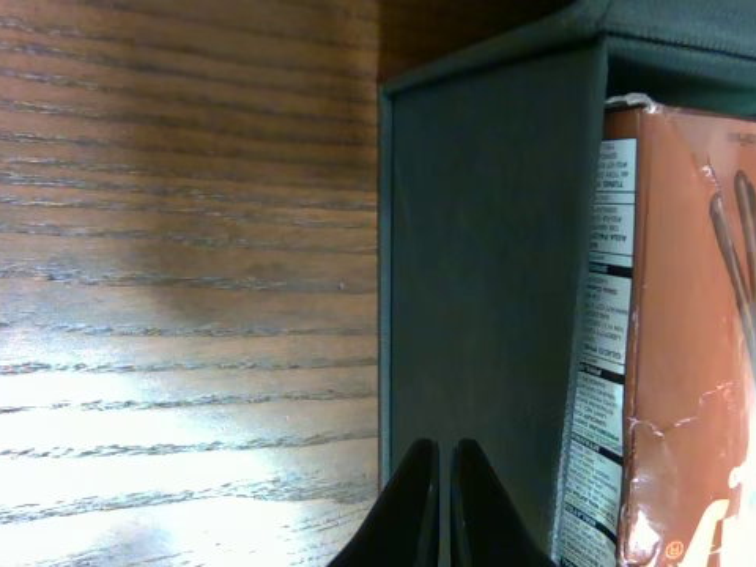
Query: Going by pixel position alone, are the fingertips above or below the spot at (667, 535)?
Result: above
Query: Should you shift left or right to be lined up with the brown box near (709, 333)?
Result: right
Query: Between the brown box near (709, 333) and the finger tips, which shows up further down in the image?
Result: the finger tips
